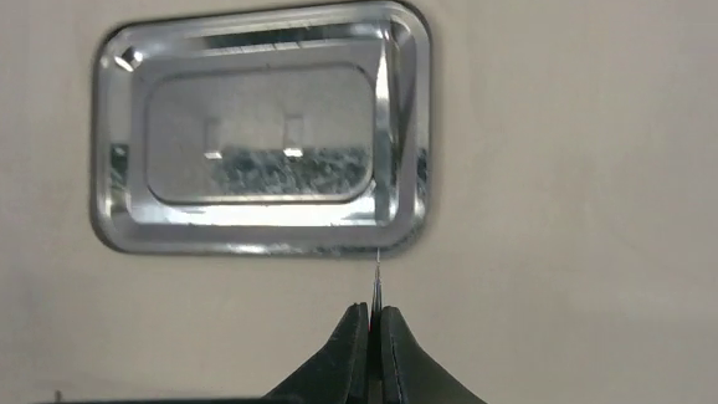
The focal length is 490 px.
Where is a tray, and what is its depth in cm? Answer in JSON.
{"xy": [259, 238], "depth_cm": 33.1}
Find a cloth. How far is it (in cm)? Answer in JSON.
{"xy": [595, 203], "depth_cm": 28.5}
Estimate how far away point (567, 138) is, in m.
0.289
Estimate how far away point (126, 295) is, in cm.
35.5
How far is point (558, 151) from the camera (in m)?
0.290
